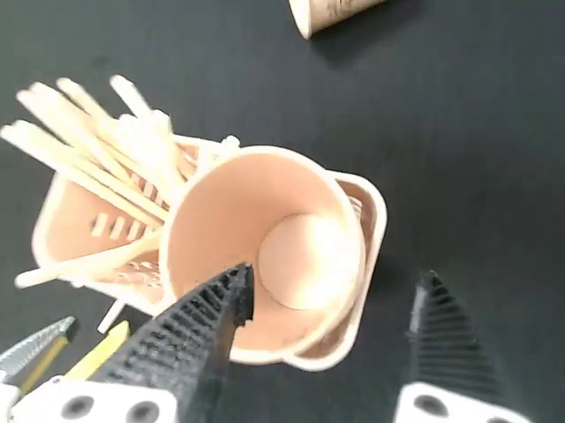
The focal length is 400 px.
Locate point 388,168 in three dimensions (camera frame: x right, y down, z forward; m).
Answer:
(0.085, -0.028, 0.306)

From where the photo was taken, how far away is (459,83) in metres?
0.301

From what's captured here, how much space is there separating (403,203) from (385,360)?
117 mm

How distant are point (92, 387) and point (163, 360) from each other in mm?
15

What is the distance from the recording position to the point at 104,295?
35.1 cm

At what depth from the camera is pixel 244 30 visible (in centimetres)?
34.7

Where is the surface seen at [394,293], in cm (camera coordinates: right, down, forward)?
(8.6, 6.5, 29.6)

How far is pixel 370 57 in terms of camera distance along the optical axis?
318 mm

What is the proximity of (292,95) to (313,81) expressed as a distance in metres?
0.020

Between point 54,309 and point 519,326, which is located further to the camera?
point 54,309

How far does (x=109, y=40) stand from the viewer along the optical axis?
1.240ft

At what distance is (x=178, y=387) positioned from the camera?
0.081 m

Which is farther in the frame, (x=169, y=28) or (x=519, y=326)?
(x=169, y=28)

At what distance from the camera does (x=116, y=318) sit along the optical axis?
0.345 m

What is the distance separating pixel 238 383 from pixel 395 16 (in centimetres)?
31.5

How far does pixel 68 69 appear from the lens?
0.385 metres

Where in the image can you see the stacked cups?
(291, 256)
